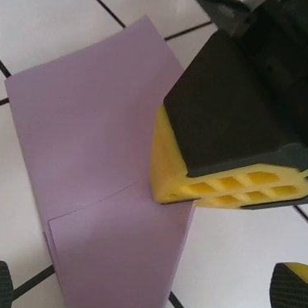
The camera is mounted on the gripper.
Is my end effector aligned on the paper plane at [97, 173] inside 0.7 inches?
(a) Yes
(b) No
(b) No
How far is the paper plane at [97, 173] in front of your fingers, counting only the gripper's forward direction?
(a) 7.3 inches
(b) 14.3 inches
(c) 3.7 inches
(c) 3.7 inches
